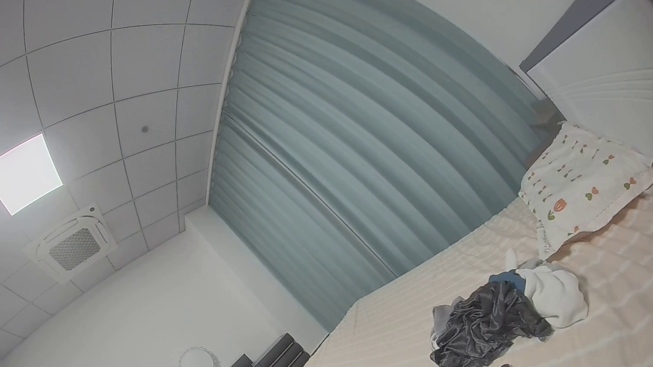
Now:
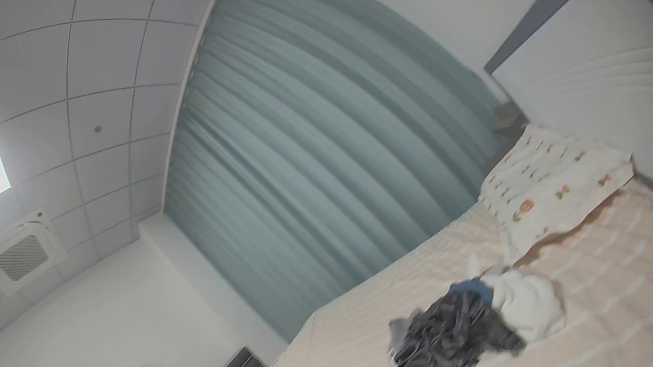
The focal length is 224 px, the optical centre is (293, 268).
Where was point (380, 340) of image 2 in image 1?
[422, 326]
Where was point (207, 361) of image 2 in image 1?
[250, 345]
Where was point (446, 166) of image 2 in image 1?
[487, 160]
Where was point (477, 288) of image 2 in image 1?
[512, 279]
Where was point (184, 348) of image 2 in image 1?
[228, 333]
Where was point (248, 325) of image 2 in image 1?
[290, 313]
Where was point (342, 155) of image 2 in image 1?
[385, 149]
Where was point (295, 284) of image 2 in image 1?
[337, 274]
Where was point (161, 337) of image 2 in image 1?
[207, 323]
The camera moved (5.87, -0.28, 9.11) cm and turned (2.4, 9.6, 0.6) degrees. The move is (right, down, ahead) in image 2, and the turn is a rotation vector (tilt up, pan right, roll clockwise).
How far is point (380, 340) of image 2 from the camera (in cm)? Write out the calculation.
Same point in image 1: (422, 326)
Lens distortion: too large to triangulate
Depth by eye: about 80.3 cm
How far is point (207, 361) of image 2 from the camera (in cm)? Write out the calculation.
Same point in image 1: (250, 345)
Lens distortion: too large to triangulate
Depth by eye: about 289.9 cm
